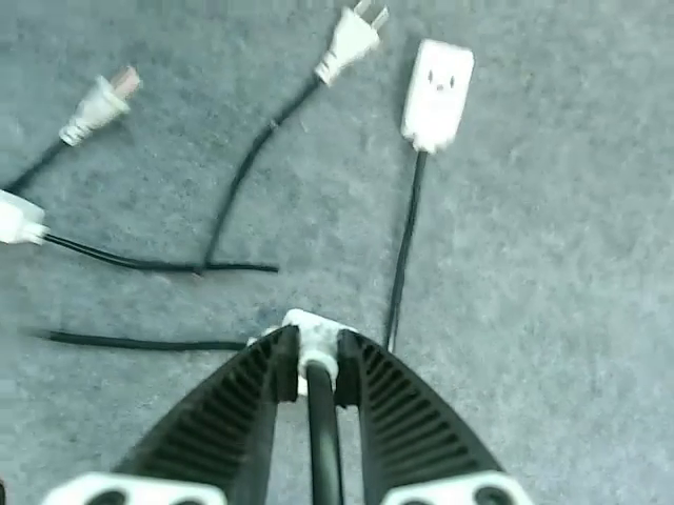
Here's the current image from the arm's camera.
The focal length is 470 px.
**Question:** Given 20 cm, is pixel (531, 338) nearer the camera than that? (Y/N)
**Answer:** N.

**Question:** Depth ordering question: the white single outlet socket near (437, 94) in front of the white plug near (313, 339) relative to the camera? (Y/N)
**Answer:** N.

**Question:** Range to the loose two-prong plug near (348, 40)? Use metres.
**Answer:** It's roughly 0.260 m from the lens.

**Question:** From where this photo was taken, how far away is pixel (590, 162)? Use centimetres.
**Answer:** Estimated at 27.1 cm.

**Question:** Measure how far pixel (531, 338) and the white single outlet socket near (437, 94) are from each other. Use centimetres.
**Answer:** Straight line: 14.3 cm.

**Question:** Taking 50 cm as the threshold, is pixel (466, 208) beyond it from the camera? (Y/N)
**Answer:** N.

